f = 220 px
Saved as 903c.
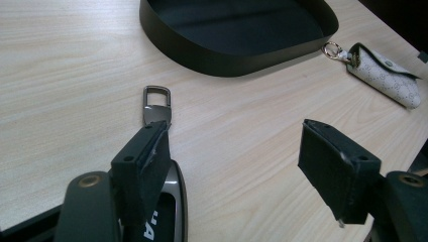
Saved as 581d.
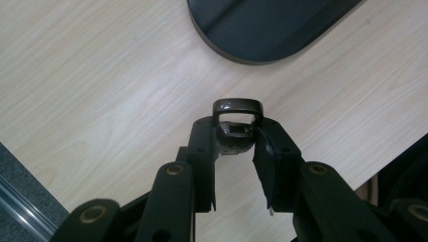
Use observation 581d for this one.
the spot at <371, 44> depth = 24.8 cm
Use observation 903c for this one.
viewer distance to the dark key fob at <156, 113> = 16.3 cm
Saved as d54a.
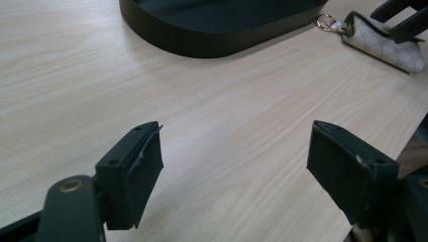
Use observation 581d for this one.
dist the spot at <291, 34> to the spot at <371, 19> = 9.4 cm
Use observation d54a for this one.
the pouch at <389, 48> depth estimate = 28.1 cm
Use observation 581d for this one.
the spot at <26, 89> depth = 23.7 cm
